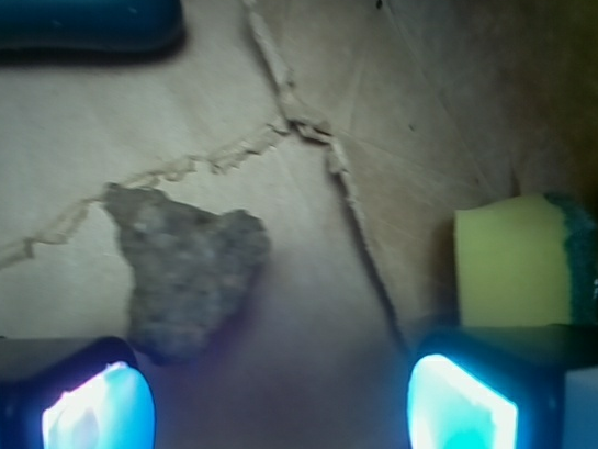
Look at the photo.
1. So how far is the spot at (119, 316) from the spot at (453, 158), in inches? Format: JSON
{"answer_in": 4.5}
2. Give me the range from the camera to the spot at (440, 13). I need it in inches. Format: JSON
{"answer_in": 4.8}
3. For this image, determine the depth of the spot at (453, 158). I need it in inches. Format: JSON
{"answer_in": 4.9}
